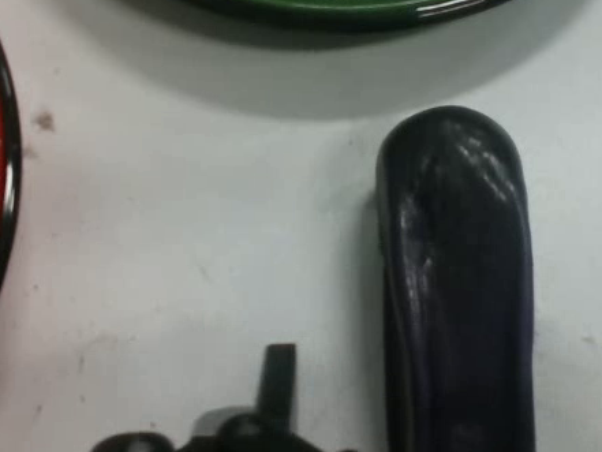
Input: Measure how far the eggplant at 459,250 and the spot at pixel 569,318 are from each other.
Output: About 0.048 metres
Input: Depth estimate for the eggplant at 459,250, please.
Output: About 0.215 metres
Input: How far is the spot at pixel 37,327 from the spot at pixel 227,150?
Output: About 0.077 metres
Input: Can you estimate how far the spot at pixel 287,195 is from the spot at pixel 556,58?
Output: About 0.102 metres
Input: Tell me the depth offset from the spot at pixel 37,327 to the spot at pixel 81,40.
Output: About 0.037 metres
